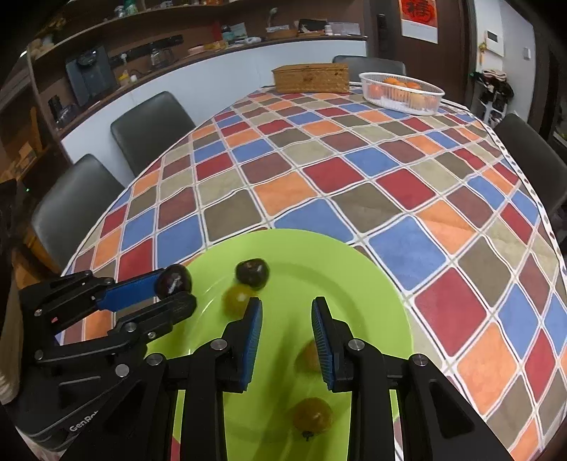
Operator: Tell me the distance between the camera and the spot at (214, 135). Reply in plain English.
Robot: Roughly 460 mm from the viewpoint.
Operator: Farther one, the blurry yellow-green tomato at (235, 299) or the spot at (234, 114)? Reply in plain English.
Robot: The spot at (234, 114), it's more distant.
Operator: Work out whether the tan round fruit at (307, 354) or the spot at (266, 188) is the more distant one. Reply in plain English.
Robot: The spot at (266, 188) is further.
